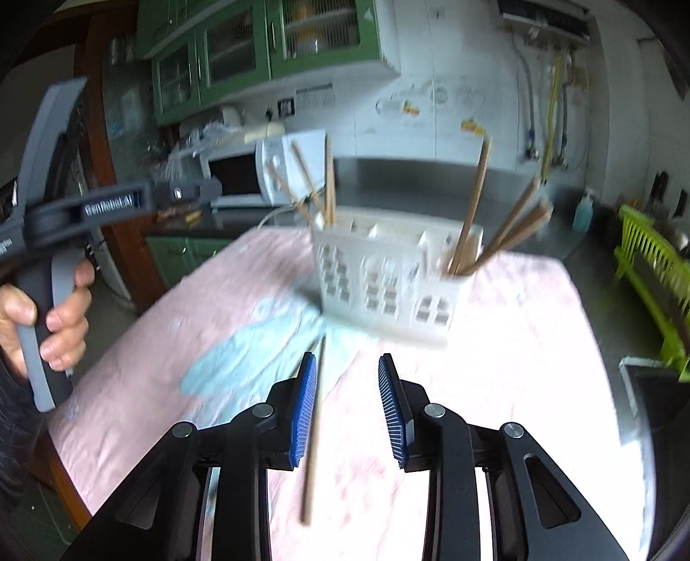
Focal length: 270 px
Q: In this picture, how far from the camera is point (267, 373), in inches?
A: 12.1
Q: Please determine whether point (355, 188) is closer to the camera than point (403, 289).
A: No.
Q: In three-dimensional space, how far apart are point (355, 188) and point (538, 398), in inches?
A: 38.7
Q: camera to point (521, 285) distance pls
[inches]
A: 16.1
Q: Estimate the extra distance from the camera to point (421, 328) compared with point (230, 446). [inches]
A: 9.8
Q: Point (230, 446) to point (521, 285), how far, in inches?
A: 19.6
